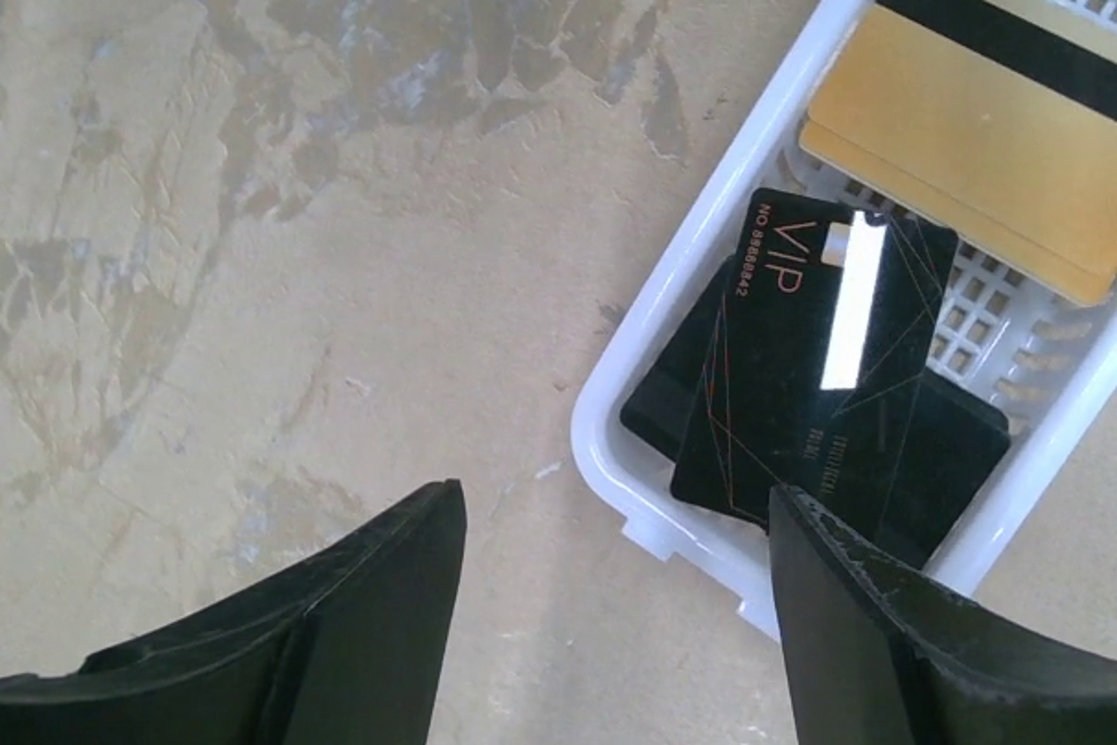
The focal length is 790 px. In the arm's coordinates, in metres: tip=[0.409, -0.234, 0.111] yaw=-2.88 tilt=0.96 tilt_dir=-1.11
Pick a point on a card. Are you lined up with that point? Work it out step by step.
Card: pixel (840, 269)
Spot straight below the gripper: (682, 486)
Error right in the picture ≈ 0.041 m
Error up in the picture ≈ 0.055 m
Picture right, in the arm's axes = (cos(yaw), sin(yaw)) = (cos(-2.88), sin(-2.88)) = (-0.966, -0.259)
Picture up, in the arm's axes = (-sin(yaw), cos(yaw)) = (0.259, -0.966)
Move = error right × picture right + error up × picture up = 0.041 × (-0.966, -0.259) + 0.055 × (0.259, -0.966) = (-0.025, -0.064) m
Target = tip + move = (0.409, -0.234) + (-0.025, -0.064) = (0.384, -0.298) m
Distance to move = √((-0.025)² + (-0.064)²) = 0.069 m
Lined up (within 0.02 m)? 0.069 ≥ 0.02, so no
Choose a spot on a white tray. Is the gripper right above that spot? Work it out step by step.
White tray: pixel (1035, 352)
Spot straight below the gripper: (682, 486)
Error right in the picture ≈ 0.093 m
Error up in the picture ≈ 0.037 m
Picture right, in the arm's axes = (cos(yaw), sin(yaw)) = (cos(-2.88), sin(-2.88)) = (-0.966, -0.259)
Picture up, in the arm's axes = (-sin(yaw), cos(yaw)) = (0.259, -0.966)
Move = error right × picture right + error up × picture up = 0.093 × (-0.966, -0.259) + 0.037 × (0.259, -0.966) = (-0.080, -0.060) m
Target = tip + move = (0.409, -0.234) + (-0.080, -0.060) = (0.329, -0.294) m
Distance to move = √((-0.080)² + (-0.060)²) = 0.100 m
Lined up (within 0.02 m)? 0.100 ≥ 0.02, so no
